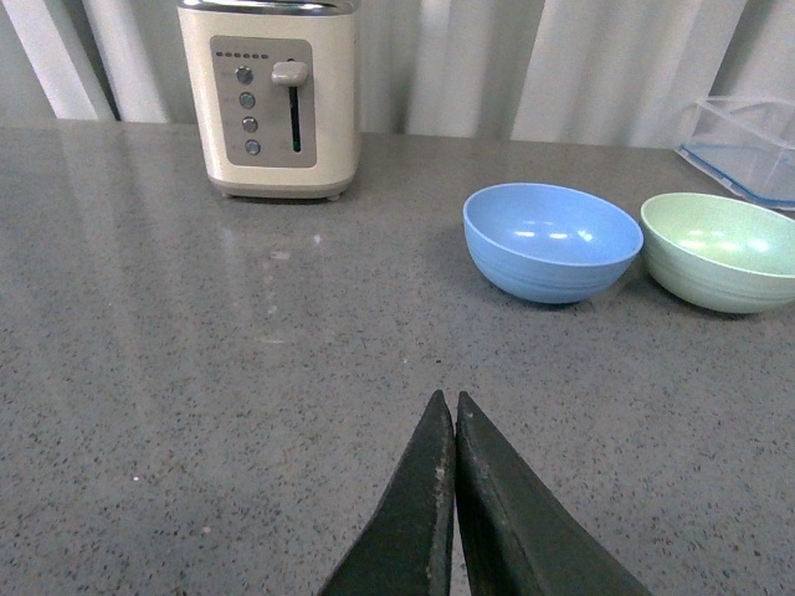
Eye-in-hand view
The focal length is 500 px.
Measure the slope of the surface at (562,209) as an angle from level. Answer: Around 71°
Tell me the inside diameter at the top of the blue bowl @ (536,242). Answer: Around 5.0 inches
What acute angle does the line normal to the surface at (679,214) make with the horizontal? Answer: Around 32°
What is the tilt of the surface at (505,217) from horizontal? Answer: Around 61°
